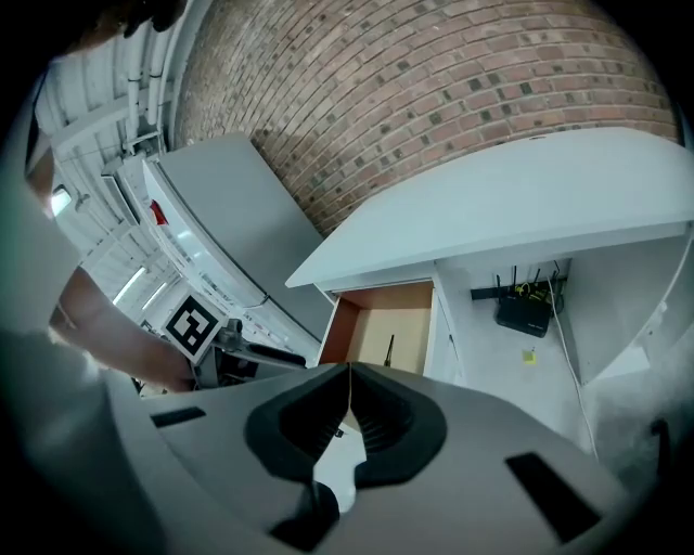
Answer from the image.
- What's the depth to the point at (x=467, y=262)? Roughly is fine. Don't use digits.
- Twenty-two centimetres
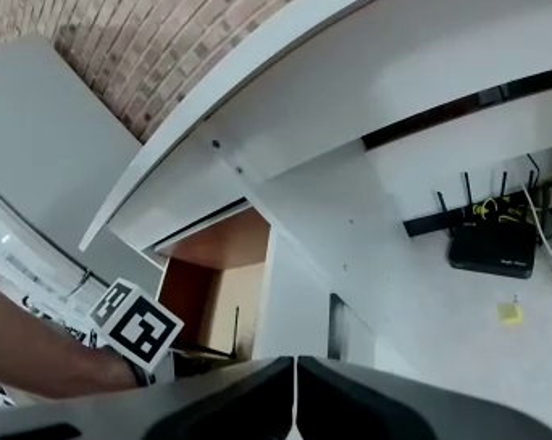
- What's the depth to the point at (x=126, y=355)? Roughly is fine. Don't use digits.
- Twenty-one centimetres
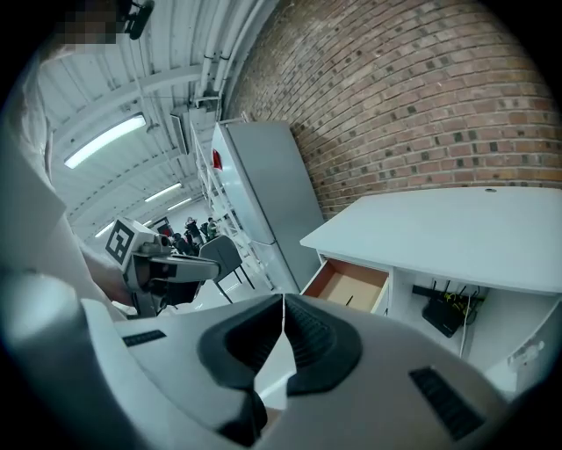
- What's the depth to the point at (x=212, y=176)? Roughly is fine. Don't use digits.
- One hundred twelve centimetres
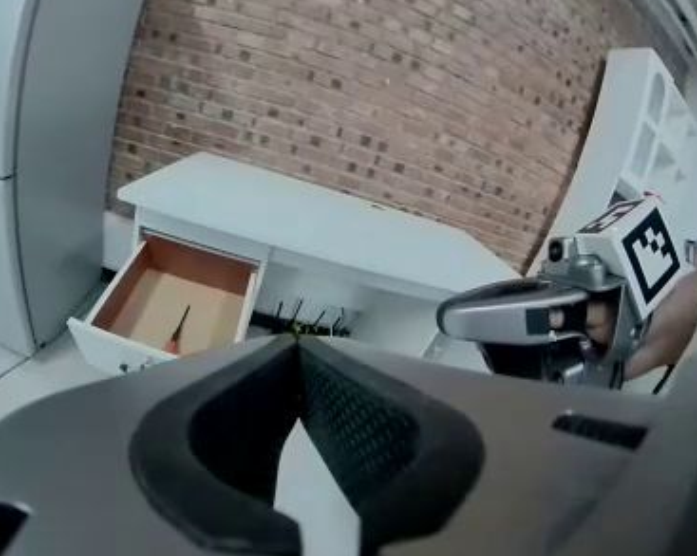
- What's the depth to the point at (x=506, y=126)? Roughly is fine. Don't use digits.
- One hundred fifteen centimetres
